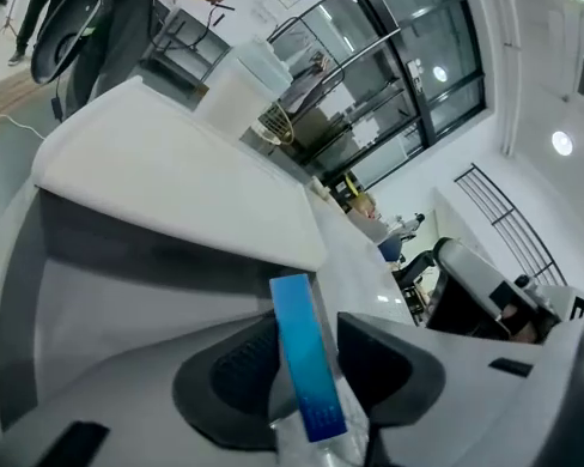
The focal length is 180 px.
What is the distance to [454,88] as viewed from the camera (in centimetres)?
208.2

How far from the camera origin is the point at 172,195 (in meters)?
0.109

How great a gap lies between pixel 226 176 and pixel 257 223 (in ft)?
0.177

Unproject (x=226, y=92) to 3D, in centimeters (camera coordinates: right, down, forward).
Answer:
(-8.8, -18.1, 19.2)

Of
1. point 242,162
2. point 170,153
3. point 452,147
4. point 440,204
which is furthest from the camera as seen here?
point 440,204

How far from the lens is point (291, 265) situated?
6.64 inches

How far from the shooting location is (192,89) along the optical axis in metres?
1.732

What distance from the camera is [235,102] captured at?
0.665 feet

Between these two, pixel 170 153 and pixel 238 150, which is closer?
pixel 170 153

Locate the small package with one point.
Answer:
(310, 376)

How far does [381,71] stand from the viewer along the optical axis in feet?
6.459

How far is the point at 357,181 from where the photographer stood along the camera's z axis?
3761 mm

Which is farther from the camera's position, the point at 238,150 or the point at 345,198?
the point at 345,198

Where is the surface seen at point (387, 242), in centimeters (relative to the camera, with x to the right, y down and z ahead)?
(119.4, 12.1, 209.3)

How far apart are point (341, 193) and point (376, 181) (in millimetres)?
936

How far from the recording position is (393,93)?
2246 mm

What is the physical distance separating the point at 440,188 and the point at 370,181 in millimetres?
2015

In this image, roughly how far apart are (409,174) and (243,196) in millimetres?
4235
